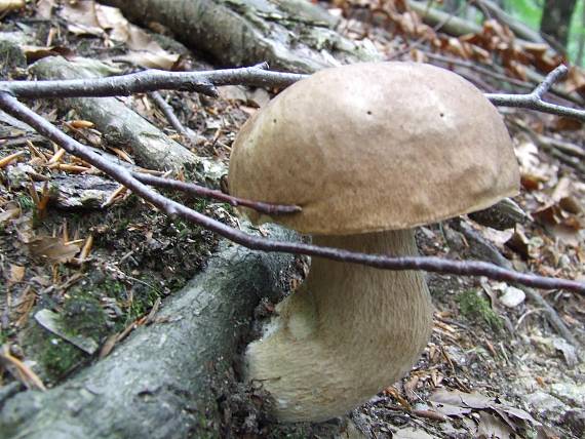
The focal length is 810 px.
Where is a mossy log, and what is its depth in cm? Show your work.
Location: (124, 120)
Opposite edges: (40, 61), (217, 182)
Apparent size = sqrt((217 - 40)^2 + (182 - 61)^2) = 214 px
Actual size ≈ 9.8 cm
Distance = focal length * actual size / apparent size = 810 * 9.8 / 214 = 37.1 cm
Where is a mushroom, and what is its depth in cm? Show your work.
Location: (367, 207)
Opposite edges: (303, 420), (407, 63)
Apparent size = sqrt((407 - 303)^2 + (420 - 63)^2) = 372 px
Actual size ≈ 12.3 cm
Distance = focal length * actual size / apparent size = 810 * 12.3 / 372 = 26.8 cm
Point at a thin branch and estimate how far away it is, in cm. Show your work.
Location: (230, 79)
Opposite edges: (0, 83), (583, 112)
Apparent size = sqrt((583 - 0)^2 + (112 - 83)^2) = 584 px
Actual size ≈ 22.8 cm
Distance = focal length * actual size / apparent size = 810 * 22.8 / 584 = 31.6 cm
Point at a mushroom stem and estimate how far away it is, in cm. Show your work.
Location: (343, 332)
Opposite edges: (275, 412), (415, 244)
Apparent size = sqrt((415 - 275)^2 + (412 - 244)^2) = 219 px
Actual size ≈ 8.1 cm
Distance = focal length * actual size / apparent size = 810 * 8.1 / 219 = 30.0 cm
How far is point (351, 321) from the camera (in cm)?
29.7
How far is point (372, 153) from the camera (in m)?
0.254
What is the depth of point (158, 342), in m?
0.272
